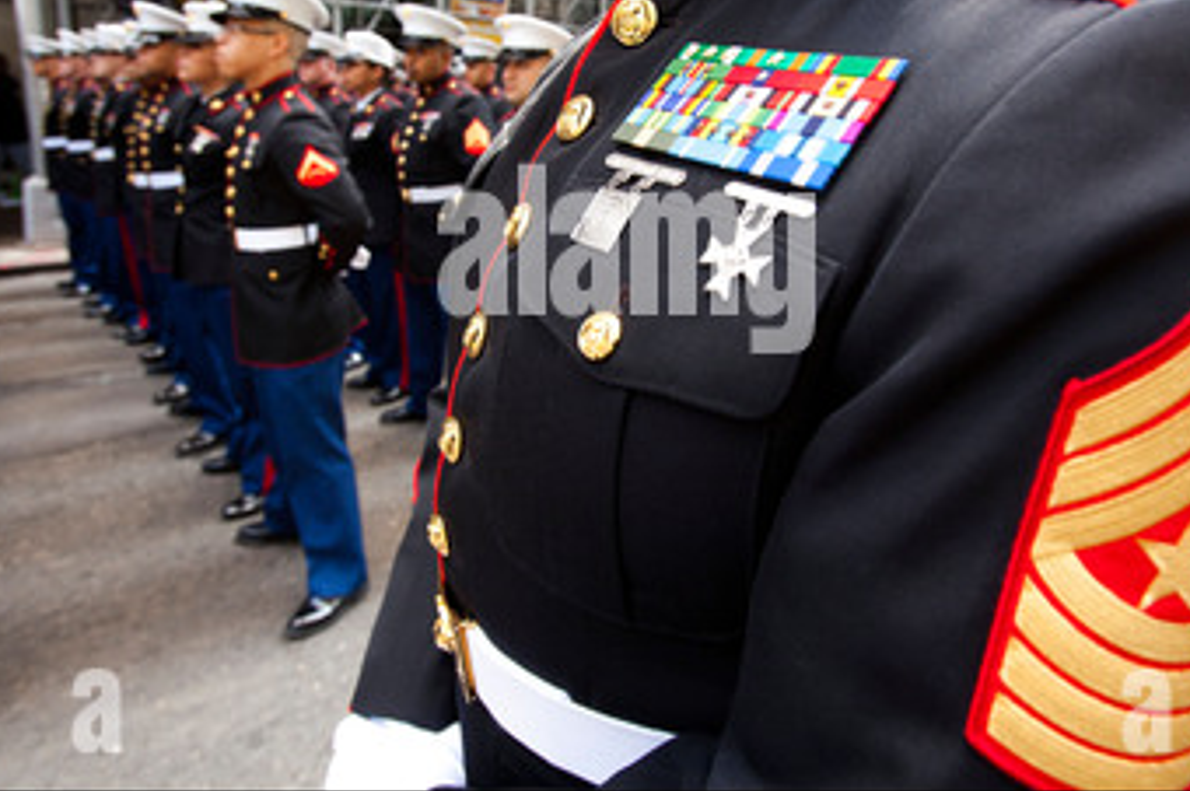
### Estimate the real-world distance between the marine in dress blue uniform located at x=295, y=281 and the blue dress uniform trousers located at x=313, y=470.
Looks like 0.52 metres.

